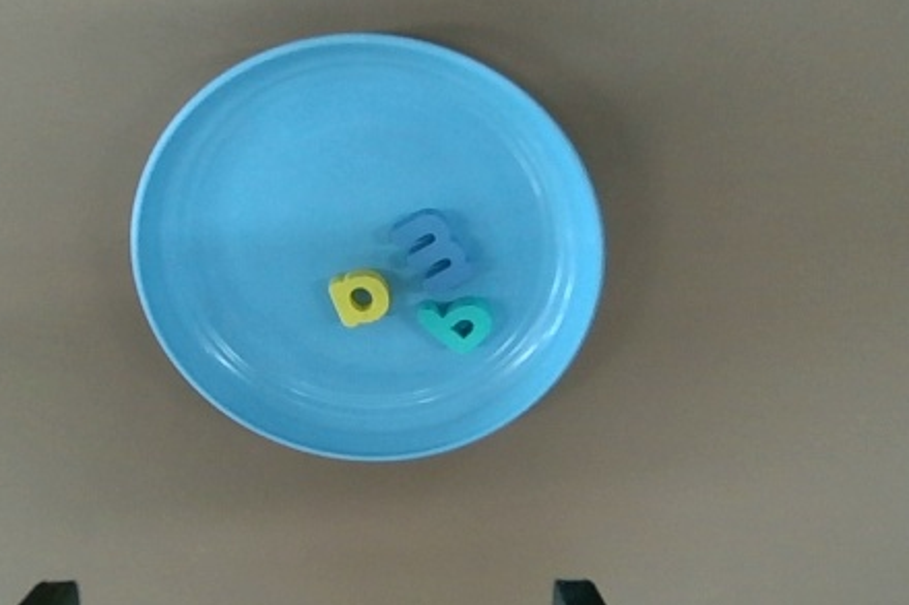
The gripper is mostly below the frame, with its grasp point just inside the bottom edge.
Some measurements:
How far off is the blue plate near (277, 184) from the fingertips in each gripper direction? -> You'd move 2.9 cm left, 9.4 cm up and 18.3 cm forward.
